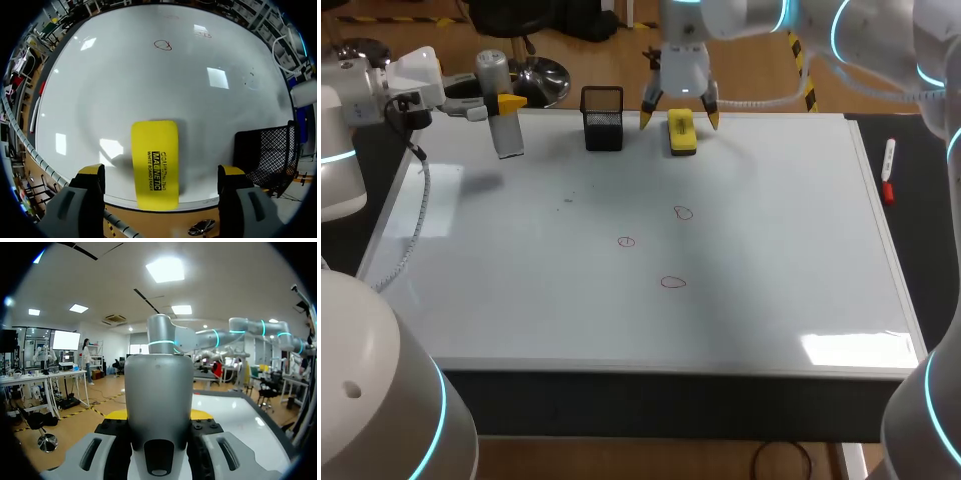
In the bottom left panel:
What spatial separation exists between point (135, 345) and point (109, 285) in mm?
4093

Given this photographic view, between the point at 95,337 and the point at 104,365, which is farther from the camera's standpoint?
the point at 104,365

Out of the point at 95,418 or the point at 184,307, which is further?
the point at 184,307

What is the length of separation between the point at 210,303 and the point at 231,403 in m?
2.879

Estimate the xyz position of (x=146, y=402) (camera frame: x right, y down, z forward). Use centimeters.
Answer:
(-1.1, 2.7, 7.0)

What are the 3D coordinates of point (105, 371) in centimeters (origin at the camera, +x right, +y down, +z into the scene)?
(-275.9, 32.6, 473.1)

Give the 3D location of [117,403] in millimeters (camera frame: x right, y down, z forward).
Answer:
(-938, 849, 2026)

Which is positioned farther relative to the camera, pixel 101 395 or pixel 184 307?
pixel 184 307

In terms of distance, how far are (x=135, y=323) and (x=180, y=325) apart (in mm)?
2018

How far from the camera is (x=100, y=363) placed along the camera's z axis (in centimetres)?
441.4

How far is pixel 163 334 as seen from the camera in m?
0.363

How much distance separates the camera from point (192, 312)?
127.12 inches

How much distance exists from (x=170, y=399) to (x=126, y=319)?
15.431 ft

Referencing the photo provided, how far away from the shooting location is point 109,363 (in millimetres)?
5038

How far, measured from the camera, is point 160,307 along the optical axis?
2982 millimetres

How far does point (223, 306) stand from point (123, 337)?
5.175 metres

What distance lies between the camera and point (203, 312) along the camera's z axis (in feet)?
10.070

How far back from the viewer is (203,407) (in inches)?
19.71

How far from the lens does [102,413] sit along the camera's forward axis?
60.26 inches

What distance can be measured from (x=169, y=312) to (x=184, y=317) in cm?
61.8

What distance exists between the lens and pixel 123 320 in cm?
406.4

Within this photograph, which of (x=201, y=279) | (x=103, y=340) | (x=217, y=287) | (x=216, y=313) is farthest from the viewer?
(x=103, y=340)

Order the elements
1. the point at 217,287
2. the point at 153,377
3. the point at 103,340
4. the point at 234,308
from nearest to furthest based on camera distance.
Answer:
1. the point at 153,377
2. the point at 217,287
3. the point at 234,308
4. the point at 103,340
